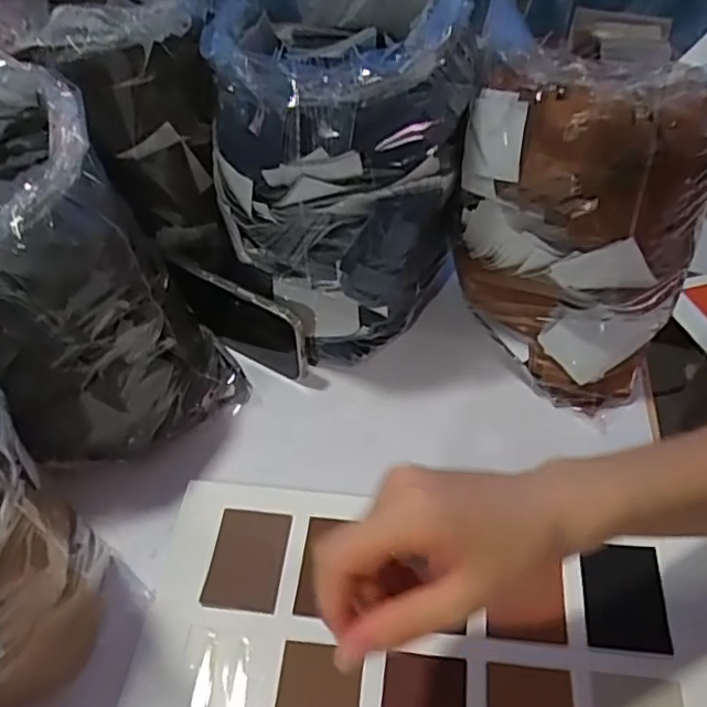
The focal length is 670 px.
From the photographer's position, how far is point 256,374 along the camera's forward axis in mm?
558

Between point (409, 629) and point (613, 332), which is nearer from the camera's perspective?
point (409, 629)

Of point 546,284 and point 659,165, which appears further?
point 546,284

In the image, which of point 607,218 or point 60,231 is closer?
point 60,231

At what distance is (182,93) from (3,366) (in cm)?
23.2

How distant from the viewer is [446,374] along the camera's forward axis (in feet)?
1.86

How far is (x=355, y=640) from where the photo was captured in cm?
26.7

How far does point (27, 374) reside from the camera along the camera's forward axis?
1.336ft

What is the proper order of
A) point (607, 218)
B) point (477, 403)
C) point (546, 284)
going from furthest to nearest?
point (477, 403), point (546, 284), point (607, 218)

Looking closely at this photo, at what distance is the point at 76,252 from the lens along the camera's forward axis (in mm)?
388

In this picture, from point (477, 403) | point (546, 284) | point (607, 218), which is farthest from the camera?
point (477, 403)

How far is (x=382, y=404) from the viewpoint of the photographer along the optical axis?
53.5 centimetres

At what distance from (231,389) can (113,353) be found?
0.13 metres

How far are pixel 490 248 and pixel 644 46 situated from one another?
0.610 ft

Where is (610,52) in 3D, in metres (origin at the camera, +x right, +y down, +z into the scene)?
(0.191, -0.224, 0.504)

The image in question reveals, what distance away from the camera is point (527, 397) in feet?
1.75

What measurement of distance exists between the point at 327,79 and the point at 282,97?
28 millimetres

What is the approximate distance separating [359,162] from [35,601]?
31.1 cm

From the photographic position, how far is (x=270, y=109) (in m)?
0.40

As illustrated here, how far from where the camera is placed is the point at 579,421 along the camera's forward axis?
1.694ft

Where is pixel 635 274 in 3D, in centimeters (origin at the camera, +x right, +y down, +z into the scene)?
(19.2, -5.4, 46.2)

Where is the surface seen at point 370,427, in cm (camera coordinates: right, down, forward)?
(1.3, 5.7, 52.4)

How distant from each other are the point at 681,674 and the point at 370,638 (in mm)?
228
